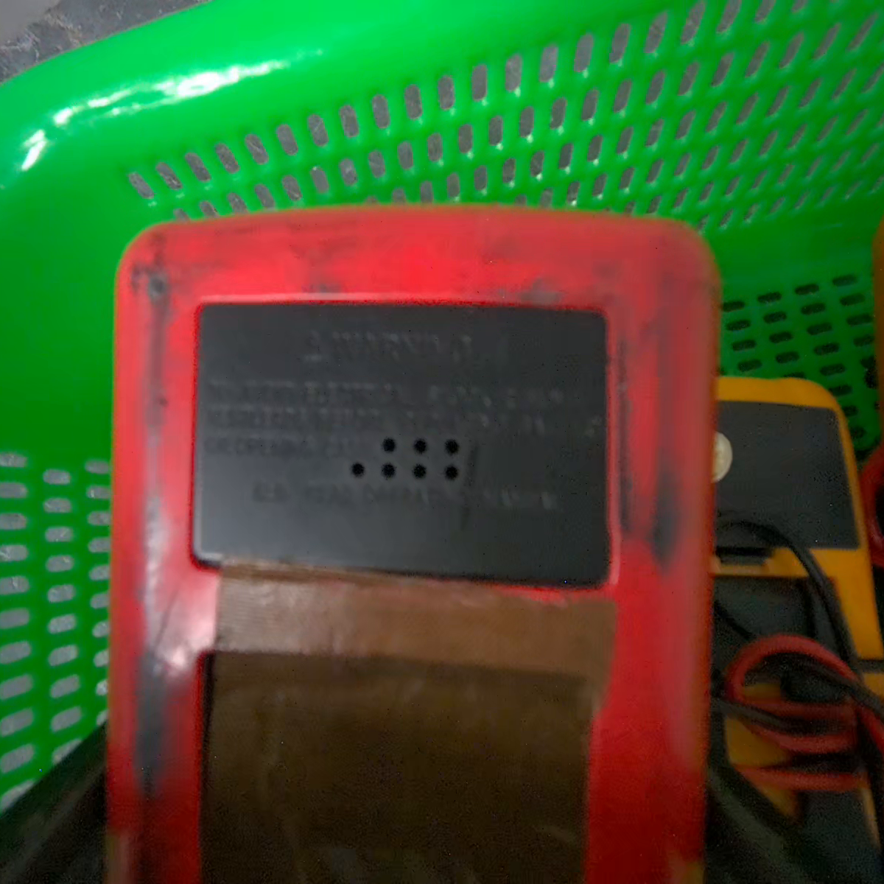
- Looking at the gripper, is the yellow meter at x=783, y=451 off to its left or its right?
[a] left
[b] right
- [b]
- Say the depth of the red multimeter at x=409, y=460.
[a] 1.8 centimetres
[b] 5.6 centimetres
[c] 1.1 centimetres
[d] 3.2 centimetres
- [b]
- Project the fingertip-to-yellow meter at x=783, y=451 vector onto the approach axis: how long is it?
[a] 2.4 centimetres
[b] 10.8 centimetres
[c] 5.0 centimetres
[d] 1.1 centimetres
- [c]
- With depth held fixed, what translation aligns the gripper with the red multimeter at x=409, y=460?
[a] right 0.0 centimetres and up 6.1 centimetres
[b] right 0.0 centimetres and down 6.1 centimetres
- [a]
